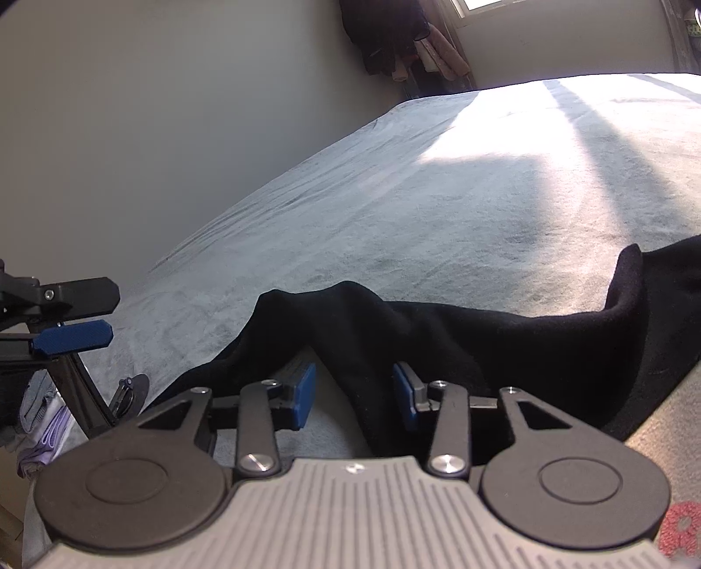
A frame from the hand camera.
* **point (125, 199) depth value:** 116.9 centimetres
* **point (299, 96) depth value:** 163.6 centimetres
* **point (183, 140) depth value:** 129.3 centimetres
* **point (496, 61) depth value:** 159.6 centimetres
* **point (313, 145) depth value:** 175.2 centimetres
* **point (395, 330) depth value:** 14.9 centimetres
